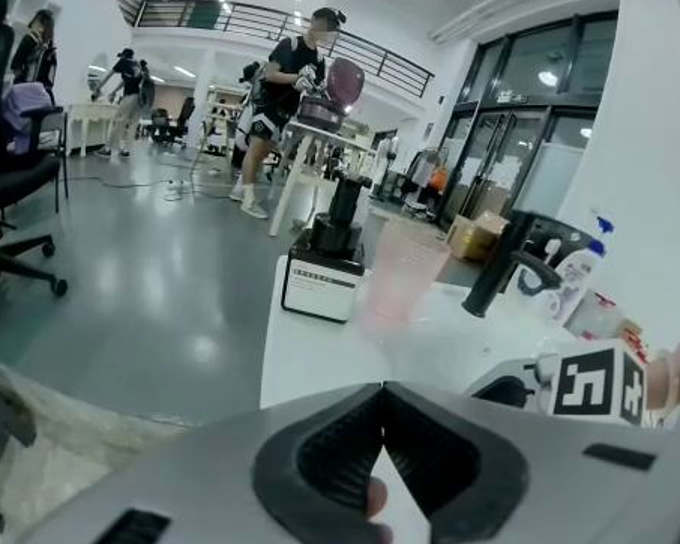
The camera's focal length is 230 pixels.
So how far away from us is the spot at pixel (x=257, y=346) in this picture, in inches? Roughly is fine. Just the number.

31

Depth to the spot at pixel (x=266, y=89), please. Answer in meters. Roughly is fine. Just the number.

1.43

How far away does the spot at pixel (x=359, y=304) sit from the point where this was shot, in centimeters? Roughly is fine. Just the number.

26

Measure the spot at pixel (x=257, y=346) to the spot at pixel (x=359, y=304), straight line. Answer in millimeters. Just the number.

652

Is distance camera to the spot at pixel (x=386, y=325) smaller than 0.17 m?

No

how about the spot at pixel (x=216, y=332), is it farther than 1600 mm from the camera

No

